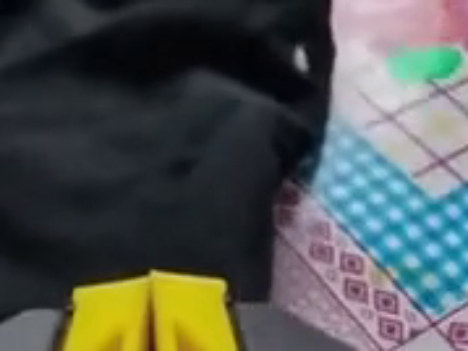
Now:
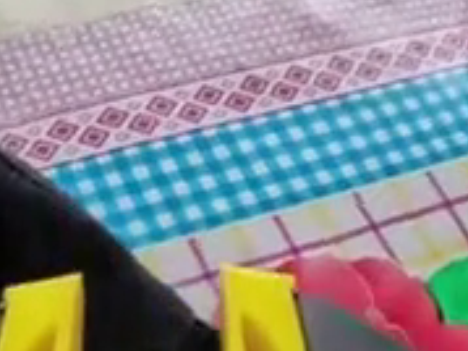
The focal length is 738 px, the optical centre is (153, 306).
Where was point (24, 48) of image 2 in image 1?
out of view
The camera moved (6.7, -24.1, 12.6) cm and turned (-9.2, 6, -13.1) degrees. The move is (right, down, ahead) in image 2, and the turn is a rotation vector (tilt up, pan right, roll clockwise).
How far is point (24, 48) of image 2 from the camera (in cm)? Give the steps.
In image 1: out of view, so can't triangulate
Depth ≈ 29.2 cm
